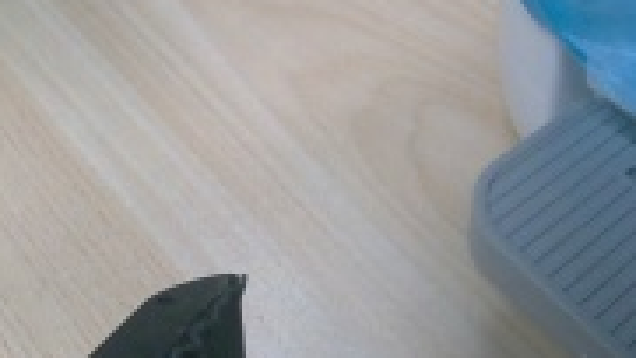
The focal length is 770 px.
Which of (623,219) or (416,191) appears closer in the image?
(623,219)

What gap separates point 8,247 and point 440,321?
9.0 cm

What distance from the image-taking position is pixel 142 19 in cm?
22.1

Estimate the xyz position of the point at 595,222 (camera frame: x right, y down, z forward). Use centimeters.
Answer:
(3.9, 0.6, 10.4)

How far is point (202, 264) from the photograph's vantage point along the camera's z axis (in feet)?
0.51

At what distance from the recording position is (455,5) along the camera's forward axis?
0.705 feet

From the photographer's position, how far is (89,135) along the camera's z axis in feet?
0.62

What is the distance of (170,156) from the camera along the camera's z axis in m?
0.18

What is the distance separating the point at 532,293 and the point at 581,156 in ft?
0.07

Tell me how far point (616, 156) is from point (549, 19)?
2.6cm

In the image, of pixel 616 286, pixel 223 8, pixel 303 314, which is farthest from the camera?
pixel 223 8

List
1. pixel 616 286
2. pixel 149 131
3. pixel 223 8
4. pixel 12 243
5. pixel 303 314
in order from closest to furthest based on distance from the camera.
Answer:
pixel 616 286, pixel 303 314, pixel 12 243, pixel 149 131, pixel 223 8

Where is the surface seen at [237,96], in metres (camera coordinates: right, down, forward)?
(-0.019, -0.020, 0.194)

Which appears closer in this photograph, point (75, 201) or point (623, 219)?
point (623, 219)

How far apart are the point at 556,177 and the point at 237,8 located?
13.1 centimetres

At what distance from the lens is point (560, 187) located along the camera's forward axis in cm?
11.0

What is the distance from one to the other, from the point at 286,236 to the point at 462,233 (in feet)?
0.12

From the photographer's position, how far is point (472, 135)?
17.6 centimetres

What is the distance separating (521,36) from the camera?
0.16m

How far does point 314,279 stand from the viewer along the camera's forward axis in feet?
0.50

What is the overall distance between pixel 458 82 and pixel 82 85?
9.3 cm

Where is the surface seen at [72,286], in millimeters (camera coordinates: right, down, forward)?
(-47, 21, 156)

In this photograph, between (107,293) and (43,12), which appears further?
(43,12)
